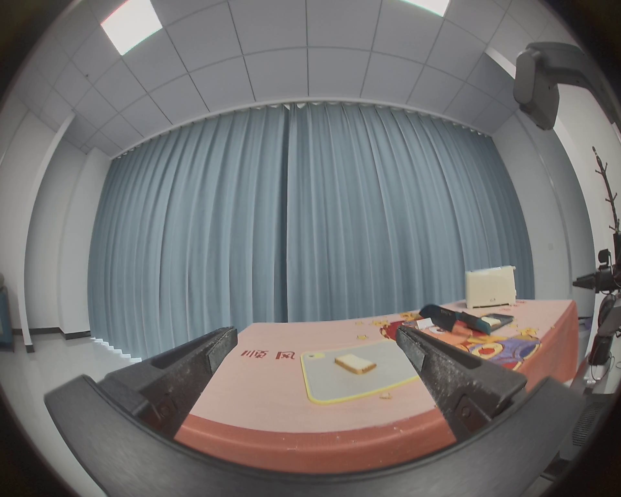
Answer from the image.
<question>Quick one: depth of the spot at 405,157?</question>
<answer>142.4 cm</answer>
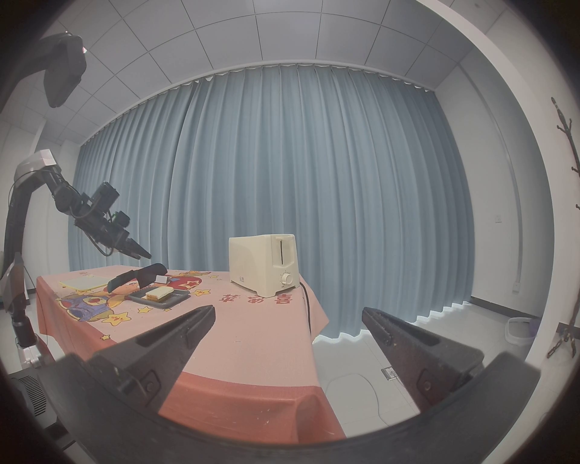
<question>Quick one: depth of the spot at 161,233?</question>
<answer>117.9 cm</answer>
